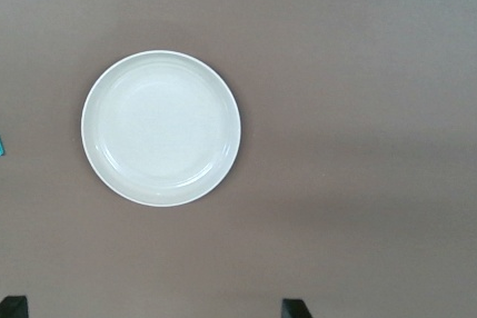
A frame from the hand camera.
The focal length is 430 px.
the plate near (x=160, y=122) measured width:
198 mm
